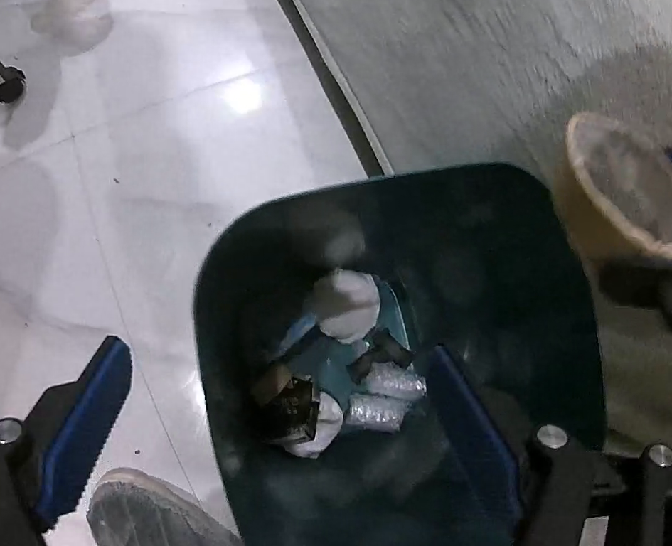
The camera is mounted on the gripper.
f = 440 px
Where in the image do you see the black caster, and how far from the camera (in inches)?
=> (10, 88), 16 in
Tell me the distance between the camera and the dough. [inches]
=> dough not visible
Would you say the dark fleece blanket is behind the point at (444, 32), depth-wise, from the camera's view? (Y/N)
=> not in this picture
